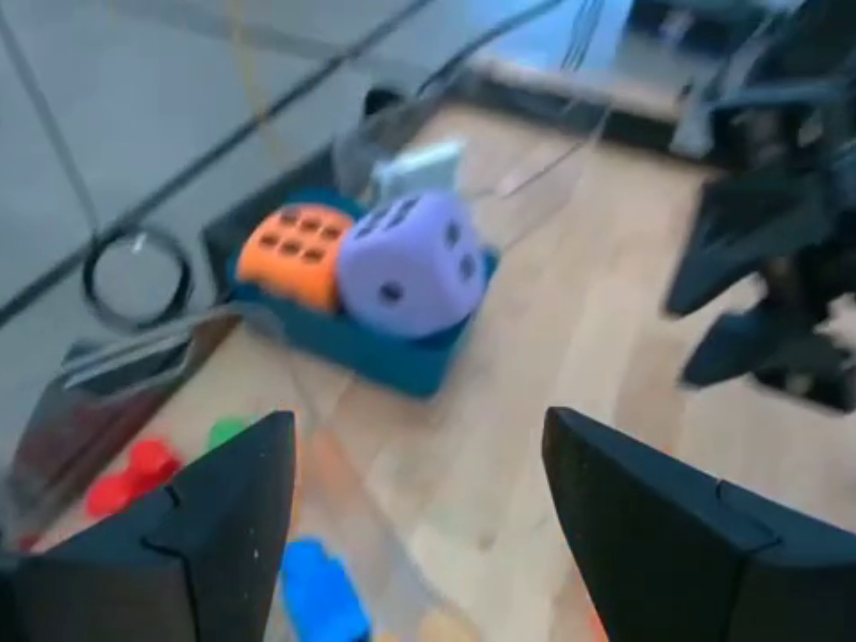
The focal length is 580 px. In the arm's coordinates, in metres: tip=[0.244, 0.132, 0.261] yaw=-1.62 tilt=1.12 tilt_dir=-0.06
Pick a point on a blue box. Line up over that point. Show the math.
Blue box: at (407, 364)
Going straight down, the gripper lands: below the picture
Error right in the picture ≈ 0.023 m
Error up in the picture ≈ 0.201 m
Picture right, in the arm's axes = (cos(yaw), sin(yaw)) = (cos(-1.62), sin(-1.62)) = (-0.049, -0.999)
Picture up, in the arm's axes = (-sin(yaw), cos(yaw)) = (0.999, -0.049)
Move = error right × picture right + error up × picture up = 0.023 × (-0.049, -0.999) + 0.201 × (0.999, -0.049) = (0.200, -0.033) m
Target = tip + move = (0.244, 0.132) + (0.200, -0.033) = (0.444, 0.099) m
Length of the move = √(0.200² + (-0.033)²) = 0.203 m
Lined up before the move (within 0.02 m)? 0.203 ≥ 0.02, so no
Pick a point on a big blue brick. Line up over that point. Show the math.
Big blue brick: at (320, 596)
Going straight down, the gripper lands: below the picture
Error right in the picture ≈ -0.028 m
Error up in the picture ≈ 0.036 m
Picture right, in the arm's axes = (cos(yaw), sin(yaw)) = (cos(-1.62), sin(-1.62)) = (-0.049, -0.999)
Picture up, in the arm's axes = (-sin(yaw), cos(yaw)) = (0.999, -0.049)
Move = error right × picture right + error up × picture up = -0.028 × (-0.049, -0.999) + 0.036 × (0.999, -0.049) = (0.037, 0.026) m
Target = tip + move = (0.244, 0.132) + (0.037, 0.026) = (0.281, 0.158) m
Length of the move = √(0.037² + 0.026²) = 0.045 m
Lined up before the move (within 0.02 m)? 0.045 ≥ 0.02, so no
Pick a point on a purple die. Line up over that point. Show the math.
Purple die: at (412, 259)
Going straight down, the gripper lands: below the picture
Error right in the picture ≈ 0.022 m
Error up in the picture ≈ 0.225 m
Picture right, in the arm's axes = (cos(yaw), sin(yaw)) = (cos(-1.62), sin(-1.62)) = (-0.049, -0.999)
Picture up, in the arm's axes = (-sin(yaw), cos(yaw)) = (0.999, -0.049)
Move = error right × picture right + error up × picture up = 0.022 × (-0.049, -0.999) + 0.225 × (0.999, -0.049) = (0.224, -0.033) m
Target = tip + move = (0.244, 0.132) + (0.224, -0.033) = (0.468, 0.099) m
Length of the move = √(0.224² + (-0.033)²) = 0.226 m
Lined up before the move (within 0.02 m)? 0.226 ≥ 0.02, so no
